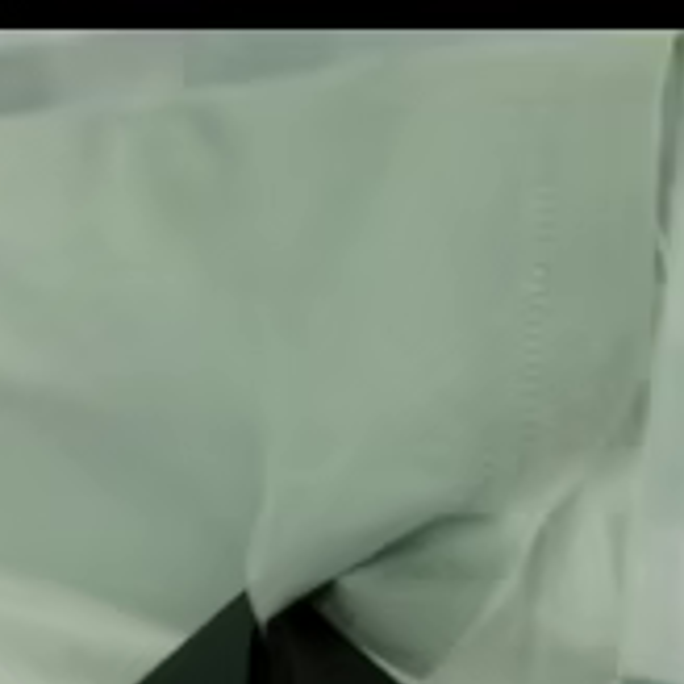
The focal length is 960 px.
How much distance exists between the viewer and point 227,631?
164 mm

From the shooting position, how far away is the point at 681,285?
0.195 meters

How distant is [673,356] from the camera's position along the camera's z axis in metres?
0.200

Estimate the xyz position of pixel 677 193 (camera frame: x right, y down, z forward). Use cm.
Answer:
(6.3, -2.8, 19.1)

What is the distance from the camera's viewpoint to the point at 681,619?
0.705 feet

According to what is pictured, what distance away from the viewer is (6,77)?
0.833 ft

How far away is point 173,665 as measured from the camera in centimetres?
14.7

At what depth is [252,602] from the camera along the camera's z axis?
0.598 feet

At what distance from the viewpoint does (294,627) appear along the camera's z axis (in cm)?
16.7

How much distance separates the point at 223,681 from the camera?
0.143 meters
